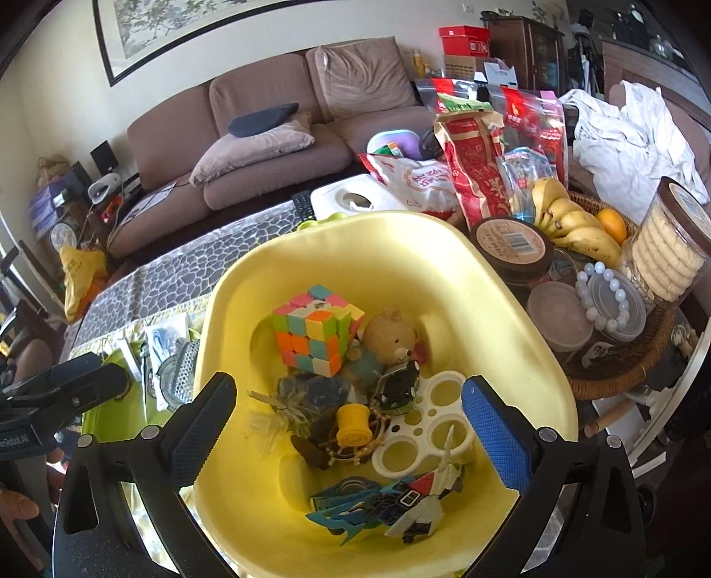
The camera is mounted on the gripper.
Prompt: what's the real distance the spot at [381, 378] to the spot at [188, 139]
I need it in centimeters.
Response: 168.8 cm.

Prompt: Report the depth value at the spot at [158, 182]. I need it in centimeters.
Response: 127.6 cm.

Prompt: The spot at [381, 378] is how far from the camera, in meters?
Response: 0.245 m.

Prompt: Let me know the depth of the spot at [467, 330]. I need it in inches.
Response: 8.4 in.

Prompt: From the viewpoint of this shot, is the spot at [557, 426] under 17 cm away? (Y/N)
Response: Y.

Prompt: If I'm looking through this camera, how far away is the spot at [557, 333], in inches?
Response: 7.6 in.

